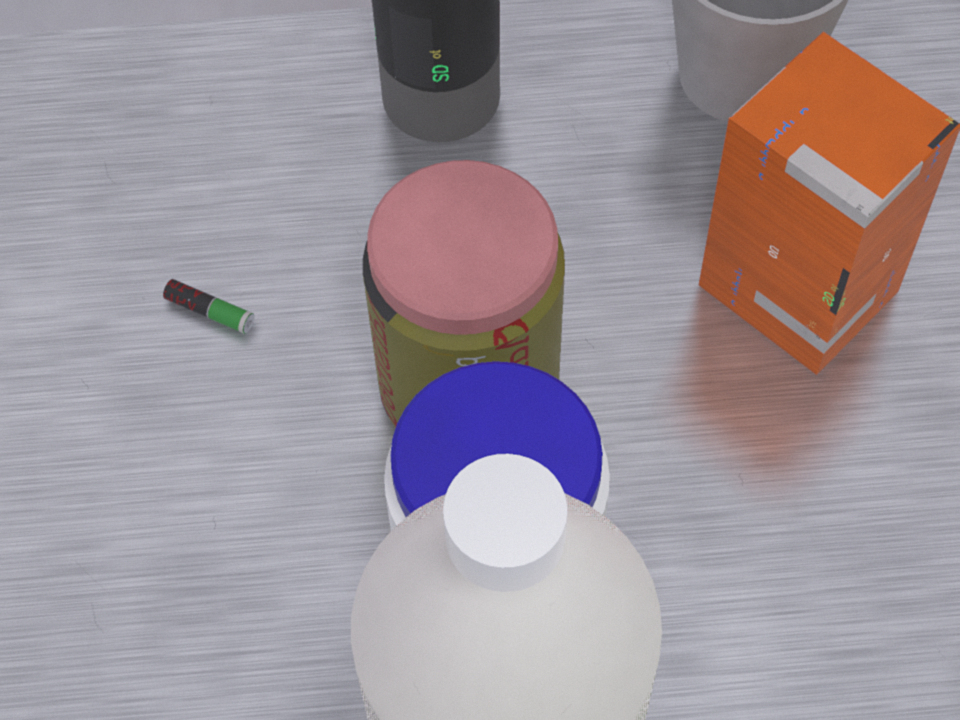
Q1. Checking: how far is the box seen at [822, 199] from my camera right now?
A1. 68.6 cm

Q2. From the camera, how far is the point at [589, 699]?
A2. 45.6 cm

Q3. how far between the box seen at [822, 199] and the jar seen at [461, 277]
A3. 14.9 cm

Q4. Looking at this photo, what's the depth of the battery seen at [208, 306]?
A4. 79.6 cm

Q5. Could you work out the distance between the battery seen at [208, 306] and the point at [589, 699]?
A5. 39.2 cm

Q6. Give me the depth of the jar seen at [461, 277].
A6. 66.7 cm

